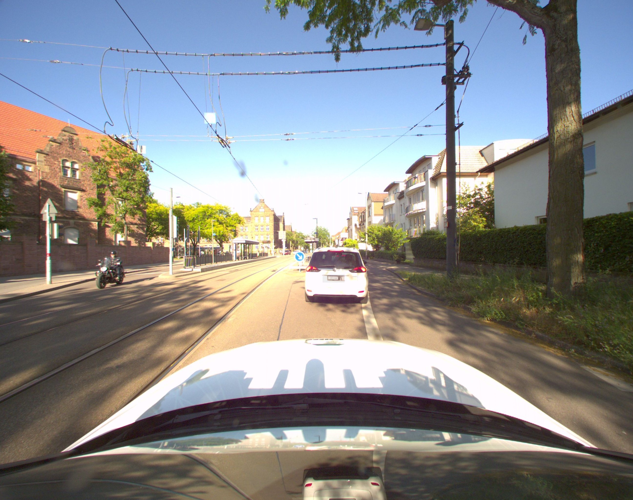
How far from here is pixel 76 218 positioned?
1215 inches

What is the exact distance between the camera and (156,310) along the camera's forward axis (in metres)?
6.30

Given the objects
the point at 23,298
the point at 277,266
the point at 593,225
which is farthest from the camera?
the point at 277,266

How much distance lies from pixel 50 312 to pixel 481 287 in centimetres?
1143

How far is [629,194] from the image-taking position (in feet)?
32.1

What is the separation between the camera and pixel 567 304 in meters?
4.38

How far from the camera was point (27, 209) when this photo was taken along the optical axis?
27855 millimetres

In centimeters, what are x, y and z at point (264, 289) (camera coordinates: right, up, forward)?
(-223, -159, 937)

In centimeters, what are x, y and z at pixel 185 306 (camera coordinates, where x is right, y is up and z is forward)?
(-386, -164, 677)

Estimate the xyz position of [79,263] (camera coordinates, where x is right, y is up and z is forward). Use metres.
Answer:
(-19.71, -1.19, 19.37)

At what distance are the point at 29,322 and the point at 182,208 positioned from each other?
197 feet

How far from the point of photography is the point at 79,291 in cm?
977

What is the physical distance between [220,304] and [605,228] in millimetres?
10916

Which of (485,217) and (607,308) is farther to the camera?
(485,217)

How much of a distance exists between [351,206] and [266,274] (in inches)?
2242

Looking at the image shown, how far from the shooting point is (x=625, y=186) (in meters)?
9.91

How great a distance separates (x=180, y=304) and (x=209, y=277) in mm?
7755

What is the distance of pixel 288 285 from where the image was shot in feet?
34.5

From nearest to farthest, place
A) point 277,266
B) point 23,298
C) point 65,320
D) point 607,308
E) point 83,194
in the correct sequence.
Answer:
point 607,308, point 65,320, point 23,298, point 277,266, point 83,194

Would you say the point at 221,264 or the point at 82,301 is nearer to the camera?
the point at 82,301

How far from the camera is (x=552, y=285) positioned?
4.67 metres

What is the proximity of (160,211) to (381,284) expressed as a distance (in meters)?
59.7

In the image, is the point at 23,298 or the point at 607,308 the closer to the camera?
the point at 607,308
